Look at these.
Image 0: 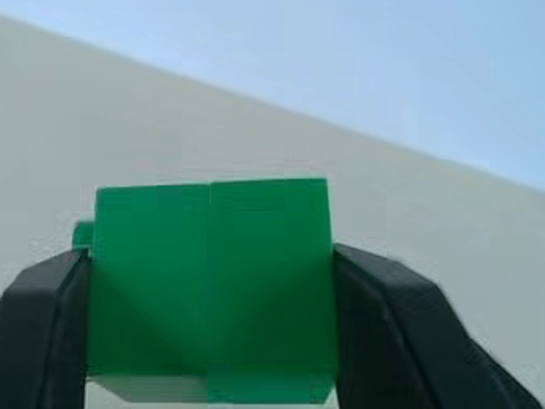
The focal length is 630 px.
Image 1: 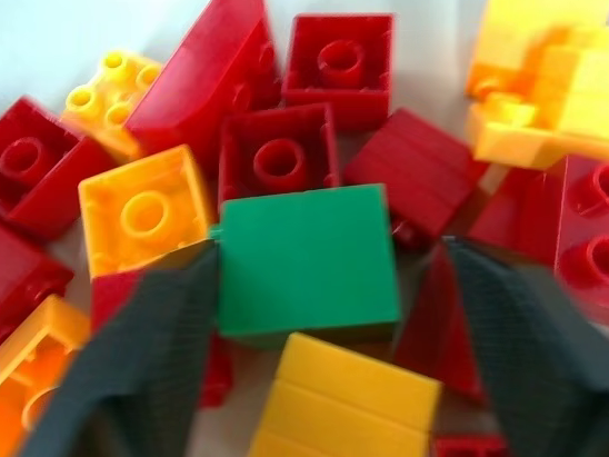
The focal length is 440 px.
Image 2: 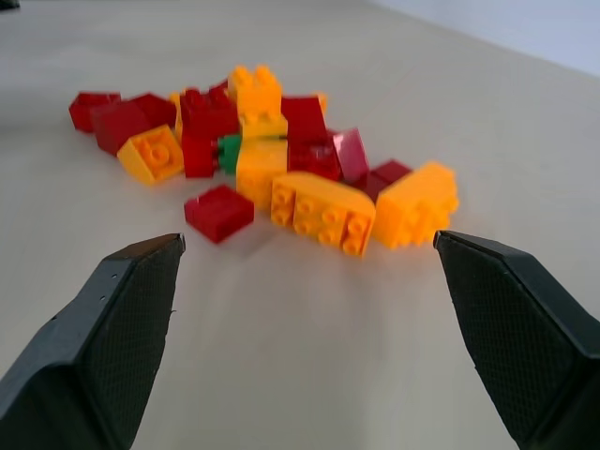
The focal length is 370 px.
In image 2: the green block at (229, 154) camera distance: 23.7cm.
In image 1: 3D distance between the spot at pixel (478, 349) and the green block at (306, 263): 3.8cm.
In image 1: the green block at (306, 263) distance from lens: 9.4cm.
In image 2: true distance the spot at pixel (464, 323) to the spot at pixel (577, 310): 2.9cm.
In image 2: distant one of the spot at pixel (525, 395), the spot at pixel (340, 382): The spot at pixel (340, 382).
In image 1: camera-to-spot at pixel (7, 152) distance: 11.8cm.
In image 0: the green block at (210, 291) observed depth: 9.3cm.
